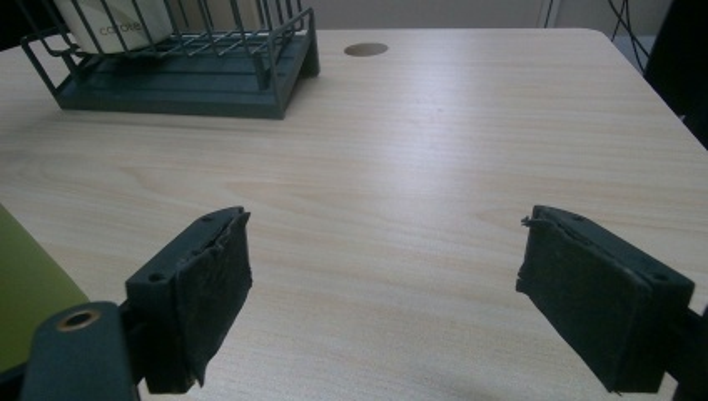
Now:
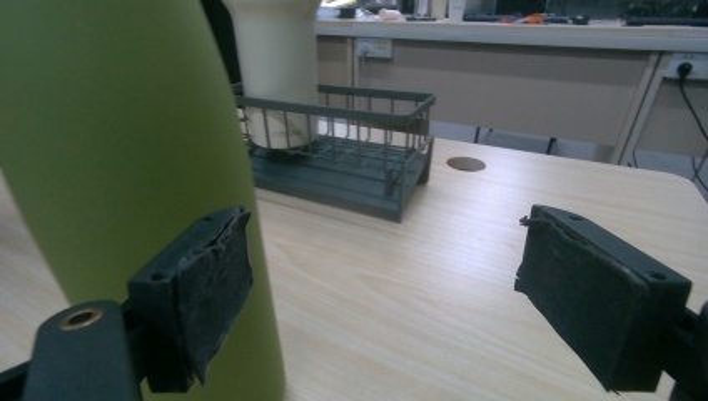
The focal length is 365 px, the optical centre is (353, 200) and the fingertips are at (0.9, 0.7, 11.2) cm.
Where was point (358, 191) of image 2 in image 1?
[225, 90]
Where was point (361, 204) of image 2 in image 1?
[230, 105]
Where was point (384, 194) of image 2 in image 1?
[258, 88]
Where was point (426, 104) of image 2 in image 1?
out of view
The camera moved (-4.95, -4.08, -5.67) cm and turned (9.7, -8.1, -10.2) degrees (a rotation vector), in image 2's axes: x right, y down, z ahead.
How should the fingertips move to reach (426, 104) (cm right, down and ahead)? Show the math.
In image 1: out of view, so can't triangulate
Depth ≈ 34.1 cm
Right of the camera = (x - centre x) * depth / focal length = (426 - 353) * 34.1 / 365 = 6.8 cm
Down from the camera = (y - centre y) * depth / focal length = (104 - 200) * 34.1 / 365 = -9.0 cm
Offset = (right, down, depth) - fingertips = (6.8, -9.0, 34.1) - (0.9, 0.7, 11.2) = (5.9, -9.7, 22.9) cm
Is that point where the fingertips would close? no
